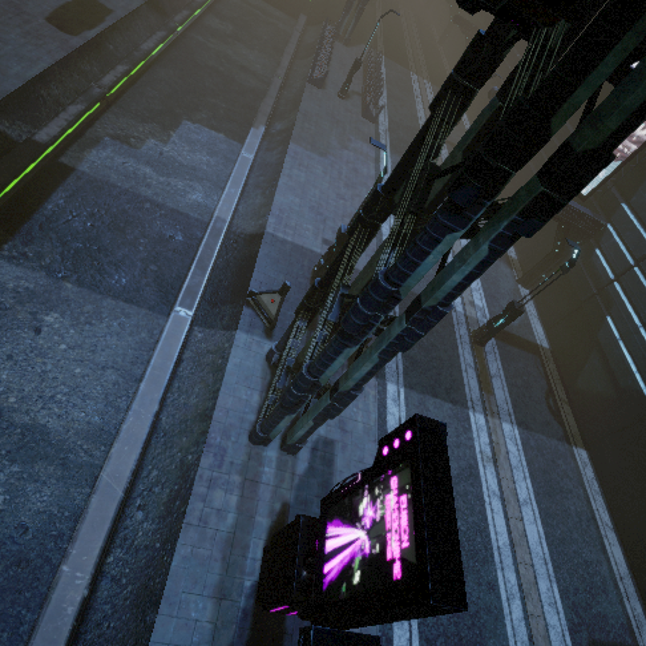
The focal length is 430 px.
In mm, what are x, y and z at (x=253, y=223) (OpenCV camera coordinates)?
(-2891, -4137, 17472)

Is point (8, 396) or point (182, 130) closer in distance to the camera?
point (8, 396)

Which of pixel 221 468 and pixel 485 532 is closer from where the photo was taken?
pixel 221 468

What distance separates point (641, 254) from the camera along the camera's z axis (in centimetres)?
1768

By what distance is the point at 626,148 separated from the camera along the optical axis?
66.9 ft

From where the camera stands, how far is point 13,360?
1099 centimetres

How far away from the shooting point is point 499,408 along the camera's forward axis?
54.2ft

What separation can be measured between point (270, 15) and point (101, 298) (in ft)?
107

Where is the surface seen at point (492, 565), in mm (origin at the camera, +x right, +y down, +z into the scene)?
(4836, 6889, 12451)

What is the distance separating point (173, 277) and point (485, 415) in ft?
40.6

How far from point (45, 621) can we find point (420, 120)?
3404 cm

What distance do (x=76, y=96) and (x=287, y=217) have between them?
977 cm

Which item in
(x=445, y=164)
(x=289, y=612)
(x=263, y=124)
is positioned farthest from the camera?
(x=263, y=124)

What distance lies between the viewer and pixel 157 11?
81.2ft

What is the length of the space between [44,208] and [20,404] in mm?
7066

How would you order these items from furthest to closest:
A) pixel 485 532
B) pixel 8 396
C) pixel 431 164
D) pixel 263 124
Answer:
pixel 263 124 → pixel 485 532 → pixel 8 396 → pixel 431 164

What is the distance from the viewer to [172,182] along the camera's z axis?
17.4m

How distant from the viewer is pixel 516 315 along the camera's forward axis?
1674 centimetres

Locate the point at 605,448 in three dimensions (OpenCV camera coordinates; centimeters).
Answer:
(1096, 484, 1675)

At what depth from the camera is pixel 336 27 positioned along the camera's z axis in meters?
32.2

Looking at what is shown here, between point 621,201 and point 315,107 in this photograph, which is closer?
point 621,201

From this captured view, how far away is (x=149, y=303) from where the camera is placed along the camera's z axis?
44.9 ft

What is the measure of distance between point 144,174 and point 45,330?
810cm
